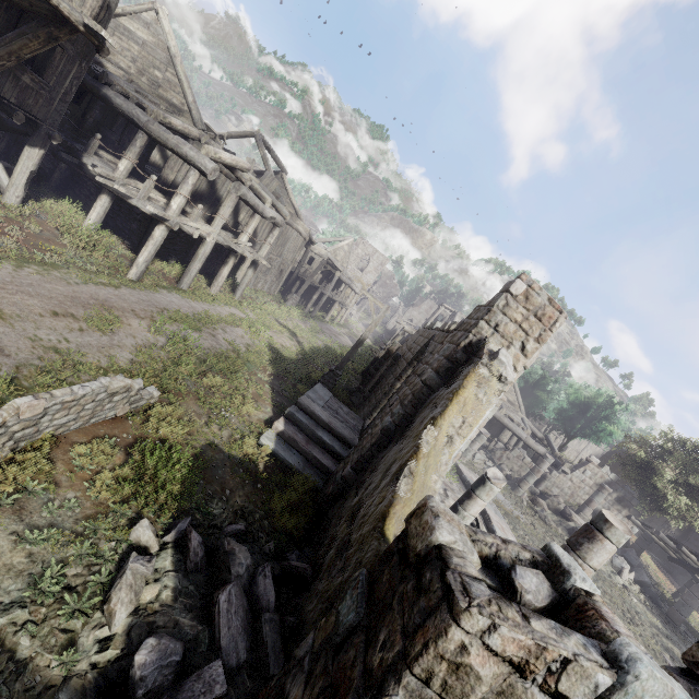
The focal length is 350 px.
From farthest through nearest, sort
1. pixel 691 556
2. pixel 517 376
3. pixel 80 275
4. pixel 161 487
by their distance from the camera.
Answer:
pixel 691 556, pixel 80 275, pixel 517 376, pixel 161 487

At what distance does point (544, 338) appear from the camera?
7.15 metres

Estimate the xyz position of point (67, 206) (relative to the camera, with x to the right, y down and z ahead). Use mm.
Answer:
(-10331, -5216, 12789)

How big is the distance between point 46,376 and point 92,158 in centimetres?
994

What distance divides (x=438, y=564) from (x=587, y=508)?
2187 centimetres

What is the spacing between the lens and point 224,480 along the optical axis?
7.25 meters

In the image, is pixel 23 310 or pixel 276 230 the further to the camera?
pixel 276 230

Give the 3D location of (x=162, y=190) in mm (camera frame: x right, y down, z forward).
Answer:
(-7708, -6540, 14383)

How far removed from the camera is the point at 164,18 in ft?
46.4

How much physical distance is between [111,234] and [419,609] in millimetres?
17306

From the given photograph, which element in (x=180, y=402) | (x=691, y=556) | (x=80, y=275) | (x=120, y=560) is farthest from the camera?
(x=691, y=556)

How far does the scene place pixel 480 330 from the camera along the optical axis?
7258 mm

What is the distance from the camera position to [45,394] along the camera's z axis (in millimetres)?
5012

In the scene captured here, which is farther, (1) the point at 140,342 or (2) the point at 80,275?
(2) the point at 80,275

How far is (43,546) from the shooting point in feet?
14.1

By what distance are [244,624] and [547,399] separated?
36.2 meters

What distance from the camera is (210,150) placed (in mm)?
11969

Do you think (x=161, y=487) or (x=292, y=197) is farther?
(x=292, y=197)

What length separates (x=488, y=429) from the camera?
29.1m

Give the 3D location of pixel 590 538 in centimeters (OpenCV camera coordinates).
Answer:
(380, 299, 551)

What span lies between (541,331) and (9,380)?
30.9ft

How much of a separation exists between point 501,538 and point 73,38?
14.8 m

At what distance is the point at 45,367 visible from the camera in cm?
637
